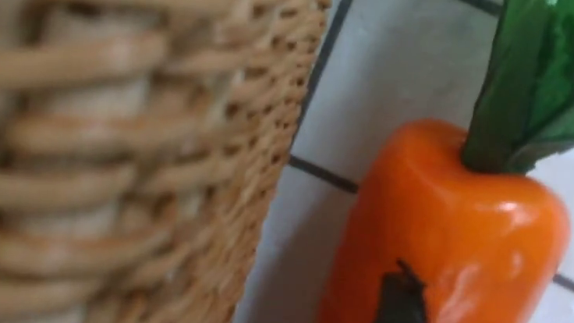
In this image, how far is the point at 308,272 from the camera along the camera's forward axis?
183 millimetres

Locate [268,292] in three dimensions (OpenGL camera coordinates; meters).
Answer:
(-0.005, -0.034, -0.185)

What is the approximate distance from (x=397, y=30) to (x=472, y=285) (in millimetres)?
62

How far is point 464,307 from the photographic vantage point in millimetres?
135

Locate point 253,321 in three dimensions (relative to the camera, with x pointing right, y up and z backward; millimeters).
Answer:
(-9, -42, -187)

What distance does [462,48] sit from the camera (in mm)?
162

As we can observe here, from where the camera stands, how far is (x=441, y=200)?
0.135 metres

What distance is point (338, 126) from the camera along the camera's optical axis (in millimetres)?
169

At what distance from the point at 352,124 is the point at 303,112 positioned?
0.039 ft

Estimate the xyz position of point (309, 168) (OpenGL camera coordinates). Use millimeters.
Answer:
(5, -2, -173)

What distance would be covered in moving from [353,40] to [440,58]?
2.1 cm

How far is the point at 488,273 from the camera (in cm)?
13.4

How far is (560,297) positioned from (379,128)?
0.062 metres

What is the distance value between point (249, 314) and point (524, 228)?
82 mm

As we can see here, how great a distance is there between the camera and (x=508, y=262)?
0.133 m

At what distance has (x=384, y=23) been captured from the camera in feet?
0.532

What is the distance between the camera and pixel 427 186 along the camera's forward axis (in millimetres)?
137
